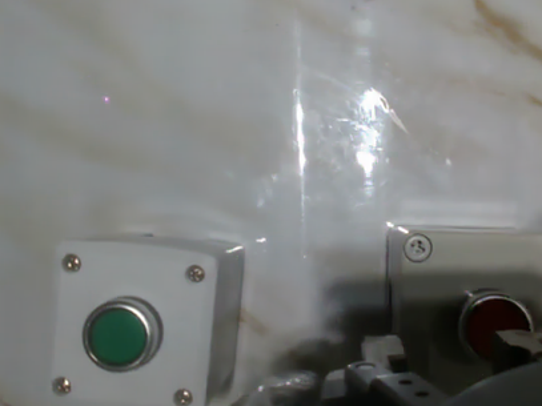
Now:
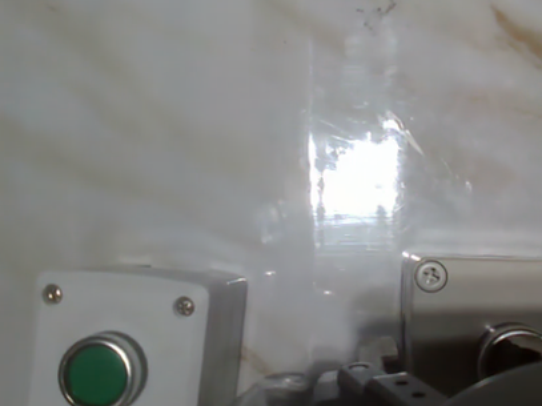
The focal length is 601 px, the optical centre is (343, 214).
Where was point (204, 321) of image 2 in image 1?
[213, 287]
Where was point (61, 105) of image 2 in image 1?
[62, 82]
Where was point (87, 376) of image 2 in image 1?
[109, 336]
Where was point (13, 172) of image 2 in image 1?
[17, 146]
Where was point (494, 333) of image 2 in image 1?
[473, 297]
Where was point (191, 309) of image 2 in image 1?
[201, 276]
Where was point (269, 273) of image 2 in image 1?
[260, 240]
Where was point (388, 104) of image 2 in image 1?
[373, 85]
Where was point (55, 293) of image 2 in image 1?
[73, 262]
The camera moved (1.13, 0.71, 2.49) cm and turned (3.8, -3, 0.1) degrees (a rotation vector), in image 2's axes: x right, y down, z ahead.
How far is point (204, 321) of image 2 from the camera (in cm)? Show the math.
In image 1: (213, 287)
Lens distortion: small
With the camera's turn undone = (213, 287) rotated by (-3.8, 3, -0.1) degrees = (245, 327)
Disparity in x = 245 - 204 = 41 px
Pixels from centre = 245 - 343 = -98 px
Depth = (focal length × move right - pixels from centre × move ahead) / disparity = (601 × 1.13 - (-98) × 2.49) / 41 = (679.13 - (-244.02)) / 41 = 923.15 / 41 = 22.5 cm
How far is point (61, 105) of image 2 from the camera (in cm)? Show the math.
In image 1: (62, 82)
Lens distortion: small
With the camera's turn undone = (62, 82) rotated by (-3.8, 3, -0.1) degrees = (102, 126)
Disparity in x = 102 - 61 = 41 px
Pixels from centre = 102 - 343 = -241 px
Depth = (focal length × move right - pixels from centre × move ahead) / disparity = (601 × 1.13 - (-241) × 2.49) / 41 = (679.13 - (-600.09)) / 41 = 1279.22 / 41 = 31.2 cm
